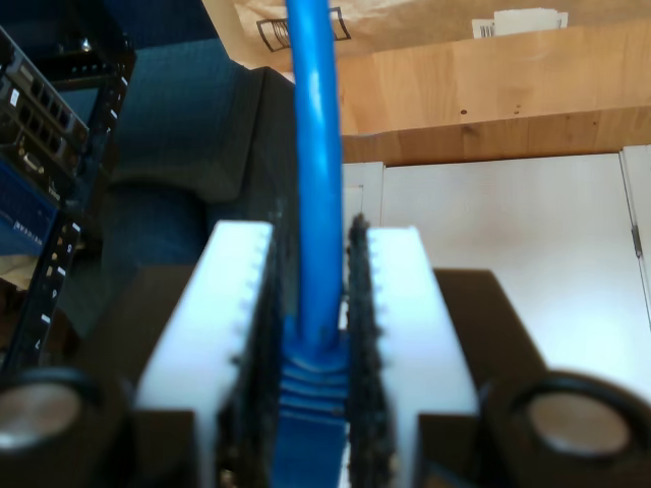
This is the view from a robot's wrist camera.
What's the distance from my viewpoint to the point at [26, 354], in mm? 495 millimetres
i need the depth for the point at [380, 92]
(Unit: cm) 74.8 centimetres
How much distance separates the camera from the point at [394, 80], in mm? 729 millimetres
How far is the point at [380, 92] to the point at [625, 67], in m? 0.270 metres
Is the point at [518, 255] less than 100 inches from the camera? yes
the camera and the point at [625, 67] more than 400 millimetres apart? yes
